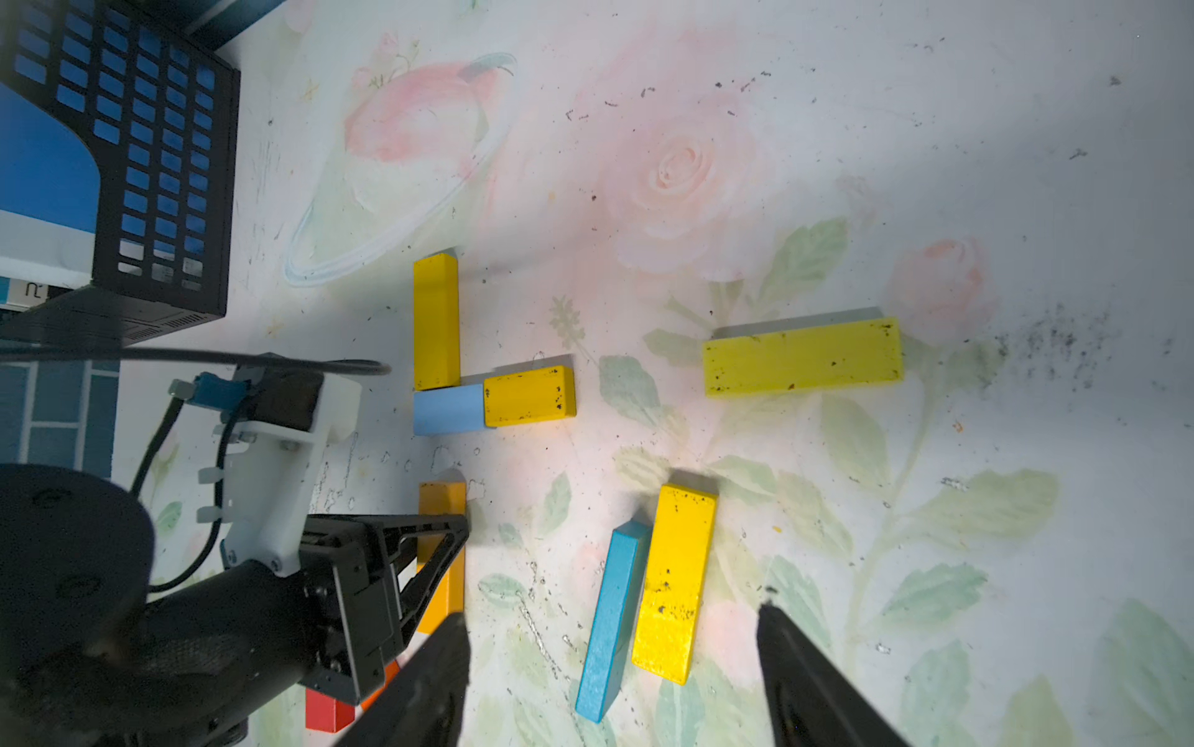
Not the length, the width: how wide is the stubby yellow block at pixel <686, 512> (millimeters)?
Answer: 30 mm
how wide the speckled yellow plank at pixel <536, 395> is?
A) 56 mm
B) 30 mm
Answer: B)
Could you tell me how long the speckled yellow plank at pixel <536, 395> is in the real world?
A) 23 mm
B) 14 mm
C) 61 mm
D) 38 mm
Answer: C)
quick check: the stubby yellow block at pixel <686, 512> or the speckled yellow plank at pixel <536, 395> closer to cam?
A) the stubby yellow block
B) the speckled yellow plank
Answer: A)
